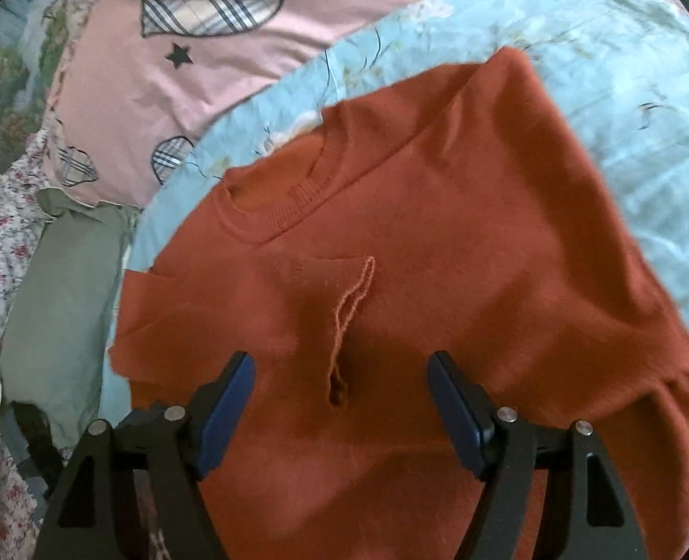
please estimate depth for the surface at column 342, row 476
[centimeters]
13 centimeters.
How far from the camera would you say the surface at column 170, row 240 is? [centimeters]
37 centimeters.
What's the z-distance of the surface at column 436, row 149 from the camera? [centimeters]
17 centimeters.
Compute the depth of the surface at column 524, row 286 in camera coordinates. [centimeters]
11 centimeters.
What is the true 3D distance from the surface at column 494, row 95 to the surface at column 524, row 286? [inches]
5 inches.
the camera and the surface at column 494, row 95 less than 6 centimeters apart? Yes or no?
No.
